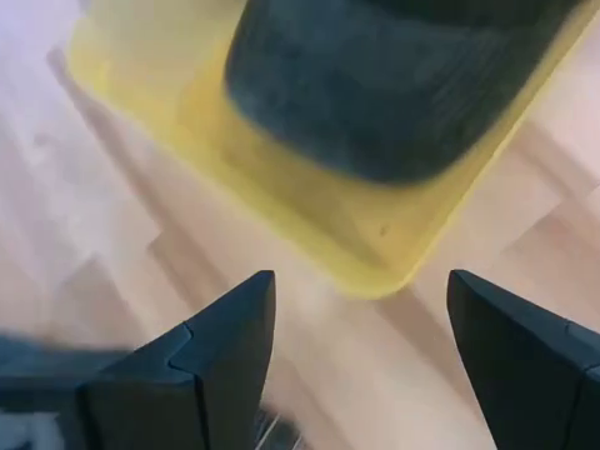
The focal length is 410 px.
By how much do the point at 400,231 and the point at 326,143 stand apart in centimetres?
5.8

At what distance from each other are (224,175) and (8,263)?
156 mm

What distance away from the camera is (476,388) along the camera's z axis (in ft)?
0.291

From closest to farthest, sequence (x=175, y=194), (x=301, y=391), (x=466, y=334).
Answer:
(x=466, y=334), (x=301, y=391), (x=175, y=194)

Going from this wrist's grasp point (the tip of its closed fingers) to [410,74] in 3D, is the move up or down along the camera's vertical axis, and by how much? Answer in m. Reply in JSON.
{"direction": "up", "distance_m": 0.088}

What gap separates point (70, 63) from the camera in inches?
11.01

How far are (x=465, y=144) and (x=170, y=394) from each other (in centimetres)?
18.2

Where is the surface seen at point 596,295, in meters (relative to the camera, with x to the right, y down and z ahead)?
(0.137, 0.032, 0.175)

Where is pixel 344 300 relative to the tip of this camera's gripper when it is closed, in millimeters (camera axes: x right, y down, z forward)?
(4, 20, 101)

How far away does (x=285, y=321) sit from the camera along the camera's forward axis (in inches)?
8.51

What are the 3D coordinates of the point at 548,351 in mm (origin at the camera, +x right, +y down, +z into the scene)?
(41, 21, 63)

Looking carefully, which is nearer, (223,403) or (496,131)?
(223,403)

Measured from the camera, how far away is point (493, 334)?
0.080 meters

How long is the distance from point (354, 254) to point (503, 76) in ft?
0.365

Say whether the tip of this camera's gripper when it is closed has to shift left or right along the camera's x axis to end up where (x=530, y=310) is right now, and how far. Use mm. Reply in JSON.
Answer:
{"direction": "right", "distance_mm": 26}

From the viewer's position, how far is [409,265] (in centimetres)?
20.2

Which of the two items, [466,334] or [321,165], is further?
[321,165]

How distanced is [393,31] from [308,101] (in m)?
0.051

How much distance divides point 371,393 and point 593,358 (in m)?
0.153

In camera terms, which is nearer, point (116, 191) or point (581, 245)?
point (581, 245)

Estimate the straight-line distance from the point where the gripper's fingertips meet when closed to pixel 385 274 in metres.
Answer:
0.100

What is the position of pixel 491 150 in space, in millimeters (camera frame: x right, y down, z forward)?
(96, -37, 197)

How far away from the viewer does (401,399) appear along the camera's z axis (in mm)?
194

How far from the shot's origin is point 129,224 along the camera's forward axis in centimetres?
25.1

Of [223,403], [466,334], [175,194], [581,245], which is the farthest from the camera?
[175,194]

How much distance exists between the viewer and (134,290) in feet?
0.801

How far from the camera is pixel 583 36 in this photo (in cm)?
19.0
